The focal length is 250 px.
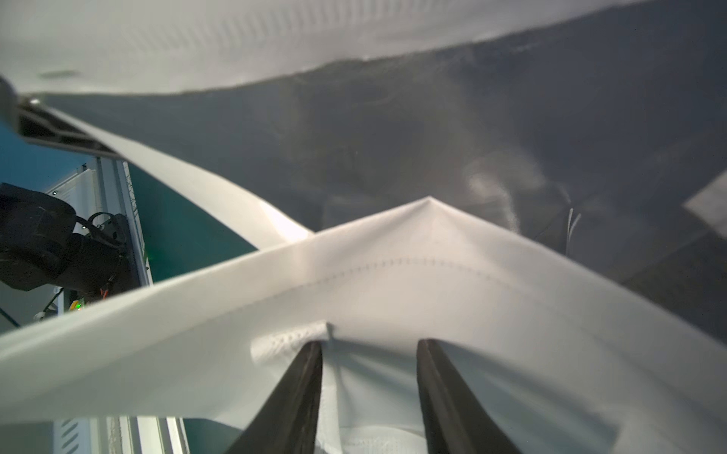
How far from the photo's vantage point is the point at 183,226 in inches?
15.87

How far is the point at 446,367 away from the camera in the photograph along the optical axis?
0.080 meters

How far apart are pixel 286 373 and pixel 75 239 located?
0.433 meters

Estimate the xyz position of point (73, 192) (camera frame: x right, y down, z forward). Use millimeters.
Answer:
(-550, -39, 482)

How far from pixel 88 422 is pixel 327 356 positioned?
0.388m

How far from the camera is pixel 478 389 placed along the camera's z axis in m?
0.115

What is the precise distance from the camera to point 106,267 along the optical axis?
1.165ft

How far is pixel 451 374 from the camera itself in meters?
0.077

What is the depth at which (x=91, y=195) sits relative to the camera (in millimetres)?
469

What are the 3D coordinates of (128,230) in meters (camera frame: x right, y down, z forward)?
(-0.385, 0.024, 0.416)

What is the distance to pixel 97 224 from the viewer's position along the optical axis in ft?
1.390

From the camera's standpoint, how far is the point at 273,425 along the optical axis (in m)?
0.062

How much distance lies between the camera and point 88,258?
0.339 metres

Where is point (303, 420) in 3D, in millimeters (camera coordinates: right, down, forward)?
(-18, 58, 77)
